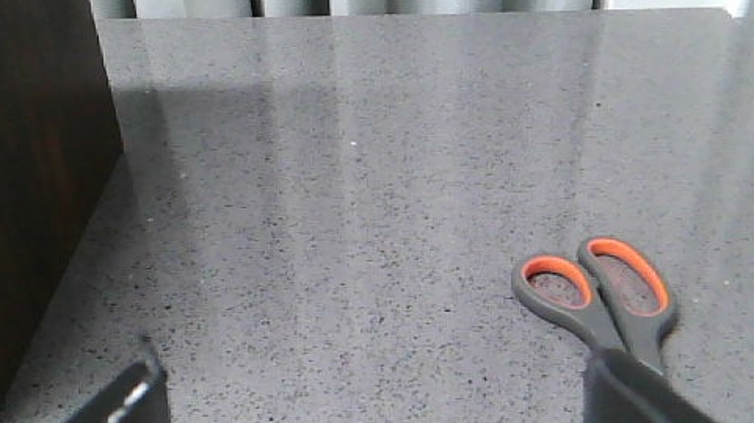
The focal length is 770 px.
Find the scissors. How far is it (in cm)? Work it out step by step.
Location: (607, 325)
Edges: (519, 263), (676, 320)
Size in pixels = sqrt((676 - 519)^2 + (320 - 263)^2) = 167 px
True size ≈ 8.2 cm
Depth = focal length * true size / size in pixels = 770 * 8.2 / 167 = 37.8 cm
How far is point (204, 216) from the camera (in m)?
0.470
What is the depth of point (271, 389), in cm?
35.7
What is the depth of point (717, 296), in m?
0.404
